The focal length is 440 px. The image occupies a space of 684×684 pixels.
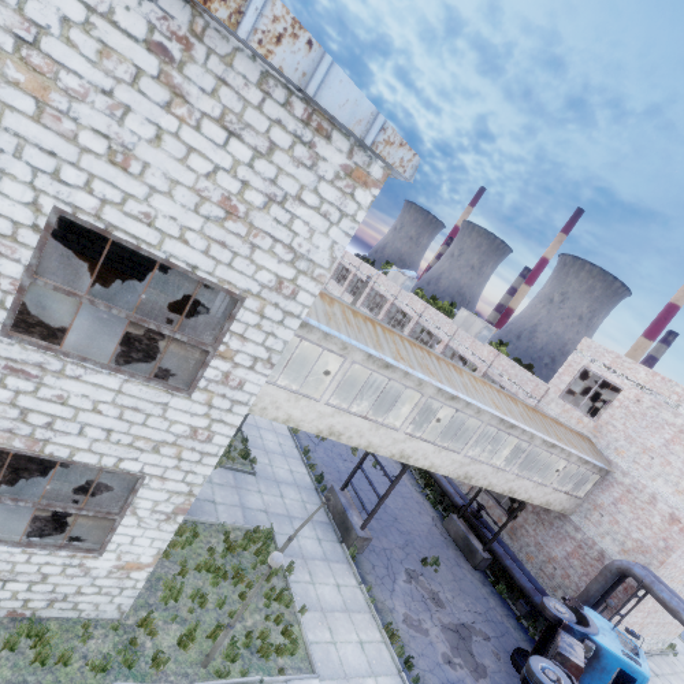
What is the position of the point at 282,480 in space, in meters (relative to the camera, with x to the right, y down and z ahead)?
(-2.48, 5.90, 18.22)

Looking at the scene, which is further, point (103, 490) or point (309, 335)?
point (103, 490)

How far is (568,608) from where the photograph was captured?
15744 mm

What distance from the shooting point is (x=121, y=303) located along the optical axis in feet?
42.8

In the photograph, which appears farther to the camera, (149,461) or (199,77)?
(149,461)

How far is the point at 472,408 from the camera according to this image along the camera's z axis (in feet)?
48.6

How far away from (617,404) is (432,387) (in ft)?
43.7

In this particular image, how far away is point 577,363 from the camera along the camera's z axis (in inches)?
933

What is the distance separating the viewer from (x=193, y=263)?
7.11 metres

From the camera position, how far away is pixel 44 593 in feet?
28.3

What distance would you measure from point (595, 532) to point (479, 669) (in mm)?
9304

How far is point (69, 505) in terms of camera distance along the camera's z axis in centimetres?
817

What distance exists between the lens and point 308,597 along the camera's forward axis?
13.1 meters

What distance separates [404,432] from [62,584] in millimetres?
9577

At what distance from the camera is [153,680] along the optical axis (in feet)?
29.0

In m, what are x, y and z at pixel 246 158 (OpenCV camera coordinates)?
(-1.40, -2.71, 6.77)

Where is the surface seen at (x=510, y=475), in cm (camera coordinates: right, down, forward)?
(696, 551, 1739)

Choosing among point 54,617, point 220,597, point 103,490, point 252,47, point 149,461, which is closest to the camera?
point 252,47

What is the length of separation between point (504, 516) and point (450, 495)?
3079 mm

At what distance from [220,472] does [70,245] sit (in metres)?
9.20

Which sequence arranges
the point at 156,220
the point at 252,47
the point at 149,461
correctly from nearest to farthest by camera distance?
1. the point at 252,47
2. the point at 156,220
3. the point at 149,461

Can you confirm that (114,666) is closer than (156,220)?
No

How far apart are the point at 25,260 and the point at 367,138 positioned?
522 cm
